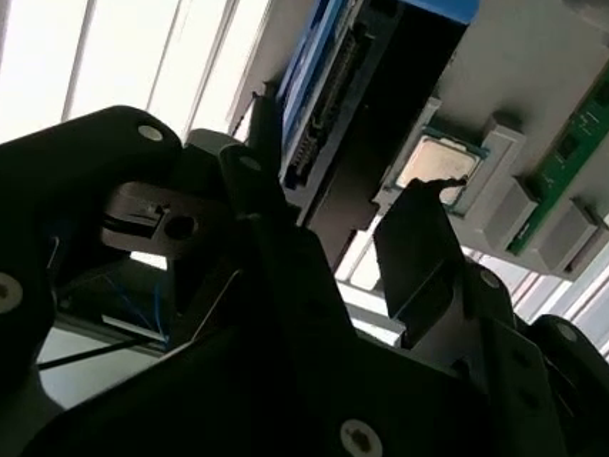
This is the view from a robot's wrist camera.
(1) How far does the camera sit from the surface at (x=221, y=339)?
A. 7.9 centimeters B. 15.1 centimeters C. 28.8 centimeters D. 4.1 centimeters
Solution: A. 7.9 centimeters
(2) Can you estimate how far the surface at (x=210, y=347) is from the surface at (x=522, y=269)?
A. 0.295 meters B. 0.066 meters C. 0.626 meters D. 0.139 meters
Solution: A. 0.295 meters
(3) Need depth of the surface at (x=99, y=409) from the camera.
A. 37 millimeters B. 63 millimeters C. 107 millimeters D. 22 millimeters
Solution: B. 63 millimeters
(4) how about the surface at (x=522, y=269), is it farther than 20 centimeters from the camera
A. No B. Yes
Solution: B. Yes
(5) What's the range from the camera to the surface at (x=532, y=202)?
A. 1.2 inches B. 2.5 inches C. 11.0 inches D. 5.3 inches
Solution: C. 11.0 inches
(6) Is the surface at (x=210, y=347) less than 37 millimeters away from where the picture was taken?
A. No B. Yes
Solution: A. No
